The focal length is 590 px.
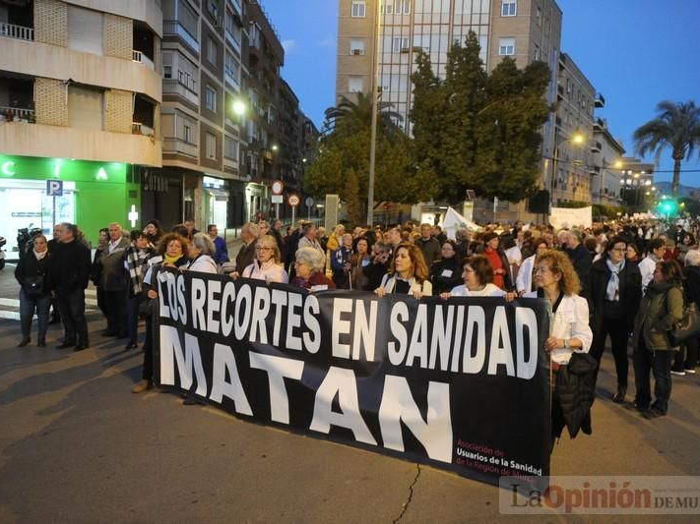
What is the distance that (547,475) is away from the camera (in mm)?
4098

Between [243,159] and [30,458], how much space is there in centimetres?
4498

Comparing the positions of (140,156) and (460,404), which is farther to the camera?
(140,156)

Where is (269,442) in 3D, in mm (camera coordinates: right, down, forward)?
(-698, 1568, 5092)

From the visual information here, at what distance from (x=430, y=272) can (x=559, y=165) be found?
197 feet

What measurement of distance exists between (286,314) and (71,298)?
4718mm

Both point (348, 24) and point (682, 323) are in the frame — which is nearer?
point (682, 323)

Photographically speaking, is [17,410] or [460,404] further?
[17,410]

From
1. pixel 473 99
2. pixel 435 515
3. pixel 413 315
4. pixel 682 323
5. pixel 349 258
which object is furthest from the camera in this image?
pixel 473 99

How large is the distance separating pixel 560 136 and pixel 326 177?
42.3m

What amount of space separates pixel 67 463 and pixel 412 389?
2769 mm

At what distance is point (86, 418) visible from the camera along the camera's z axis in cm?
567

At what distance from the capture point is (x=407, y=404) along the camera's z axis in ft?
15.3

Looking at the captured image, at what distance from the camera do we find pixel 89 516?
3.82 m

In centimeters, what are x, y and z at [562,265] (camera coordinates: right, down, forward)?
(172, 3, 476)

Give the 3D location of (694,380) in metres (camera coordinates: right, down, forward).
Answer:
(4.46, 1.54, 7.59)

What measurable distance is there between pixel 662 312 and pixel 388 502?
3653 mm

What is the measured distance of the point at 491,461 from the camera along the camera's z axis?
4318mm

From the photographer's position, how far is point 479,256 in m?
5.25

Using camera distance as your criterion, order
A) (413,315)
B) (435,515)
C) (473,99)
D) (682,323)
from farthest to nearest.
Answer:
(473,99) > (682,323) > (413,315) > (435,515)

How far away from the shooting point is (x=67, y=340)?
28.4 ft

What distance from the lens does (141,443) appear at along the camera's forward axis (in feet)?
16.6

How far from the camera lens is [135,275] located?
28.6 ft
